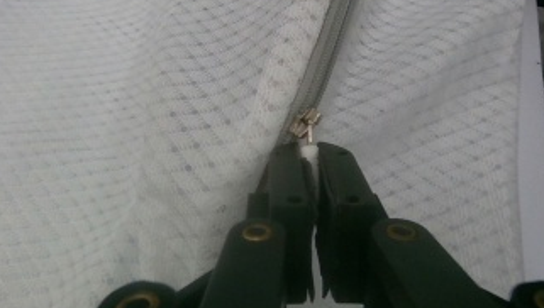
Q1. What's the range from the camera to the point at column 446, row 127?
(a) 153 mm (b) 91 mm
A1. a

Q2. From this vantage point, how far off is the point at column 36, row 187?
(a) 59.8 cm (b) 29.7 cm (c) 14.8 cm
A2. c

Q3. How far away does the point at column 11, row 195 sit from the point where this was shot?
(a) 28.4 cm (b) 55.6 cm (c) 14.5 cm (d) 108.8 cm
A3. c

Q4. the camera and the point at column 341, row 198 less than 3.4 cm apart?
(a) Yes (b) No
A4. b

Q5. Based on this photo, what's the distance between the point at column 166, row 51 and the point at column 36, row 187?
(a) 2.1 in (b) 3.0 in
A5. b

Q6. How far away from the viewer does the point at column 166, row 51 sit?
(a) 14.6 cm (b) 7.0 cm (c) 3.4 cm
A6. a

